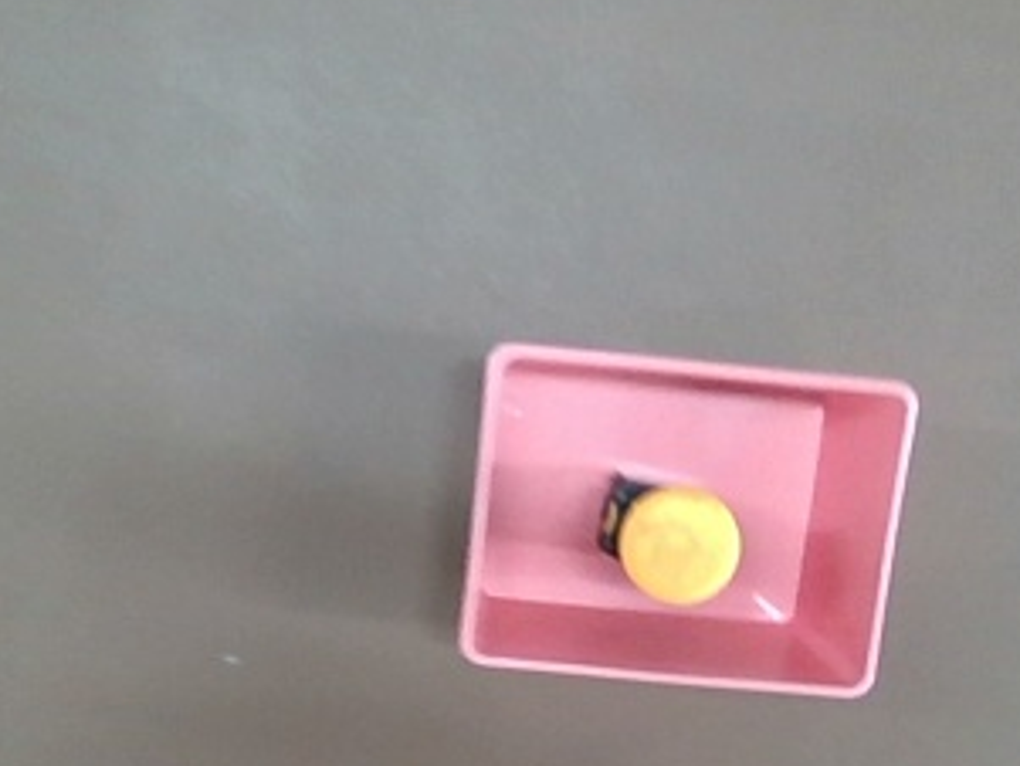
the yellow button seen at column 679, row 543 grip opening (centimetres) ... 4.0
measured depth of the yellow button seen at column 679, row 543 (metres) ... 0.430
